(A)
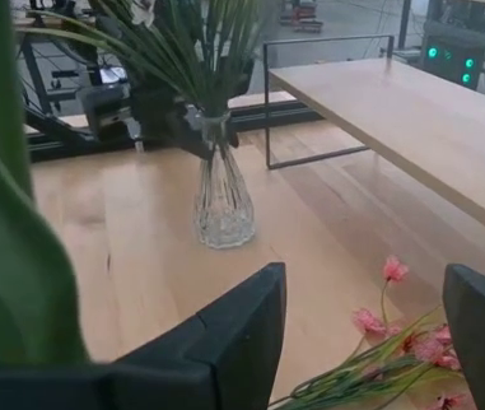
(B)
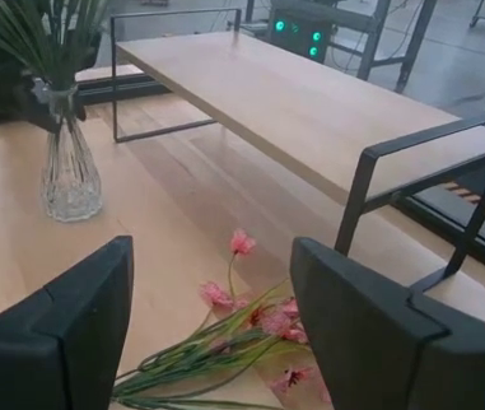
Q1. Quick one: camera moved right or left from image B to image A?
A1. Left

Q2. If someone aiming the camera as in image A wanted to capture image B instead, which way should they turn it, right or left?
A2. Right

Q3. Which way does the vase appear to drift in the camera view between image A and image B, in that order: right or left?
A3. Left

